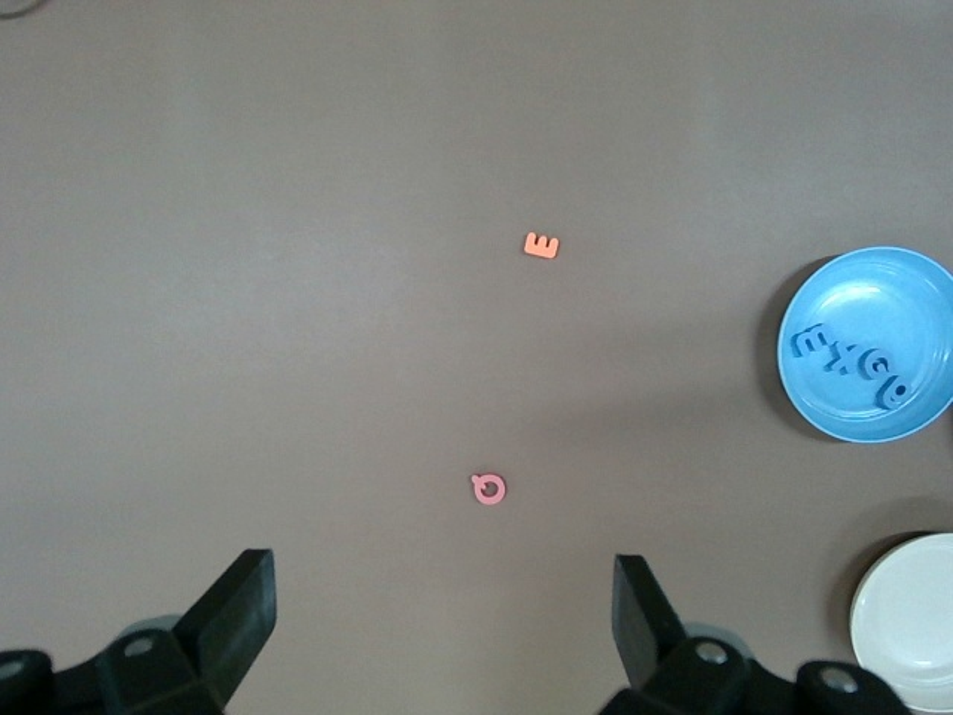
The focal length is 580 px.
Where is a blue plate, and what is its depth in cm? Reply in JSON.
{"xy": [865, 343], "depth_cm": 59.4}
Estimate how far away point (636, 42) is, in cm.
57.2
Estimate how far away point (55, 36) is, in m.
0.570
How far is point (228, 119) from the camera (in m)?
0.578
